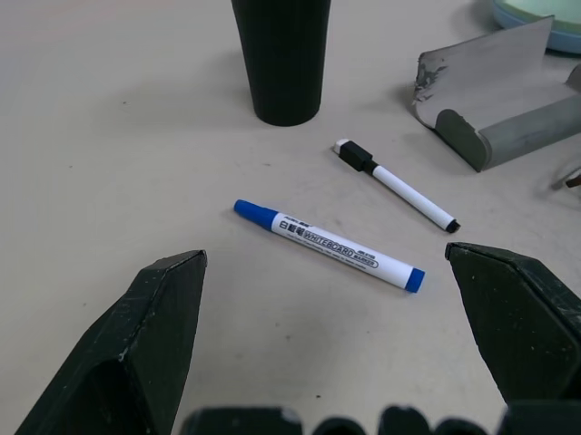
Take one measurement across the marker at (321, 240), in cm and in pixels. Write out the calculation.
Real span: about 10.6 cm
Edges: (235, 203), (420, 283)
Apparent span = sqrt((420 - 235)^2 + (283 - 203)^2) = 202 px
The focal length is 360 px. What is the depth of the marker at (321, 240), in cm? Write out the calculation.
Distance from the camera = focal length * real span / apparent span = 360 * 10.6 / 202 = 18.9 cm
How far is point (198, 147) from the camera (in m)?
0.24
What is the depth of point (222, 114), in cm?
26.1
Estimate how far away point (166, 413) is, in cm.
7.1
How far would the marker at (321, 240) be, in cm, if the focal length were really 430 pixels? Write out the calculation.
Distance from the camera = focal length * real span / apparent span = 430 * 10.6 / 202 = 22.6 cm
